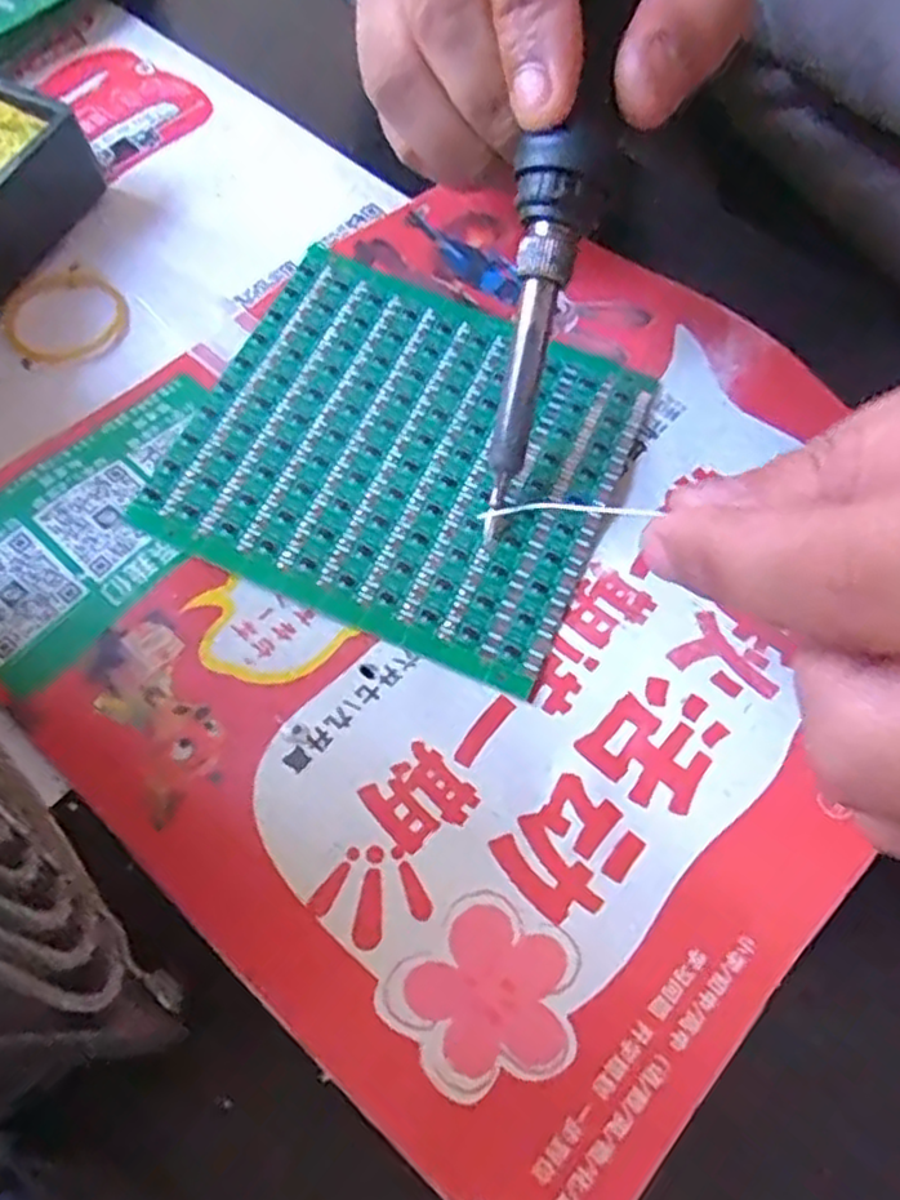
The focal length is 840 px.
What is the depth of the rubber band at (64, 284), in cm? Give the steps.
Opposite edges: (0, 316), (129, 316)
Physical span ~ 3.5 cm
Span in the image = 129 - 0 = 129 px
Distance from the camera = focal length * physical span / span in the image = 840 * 3.5 / 129 = 22.8 cm
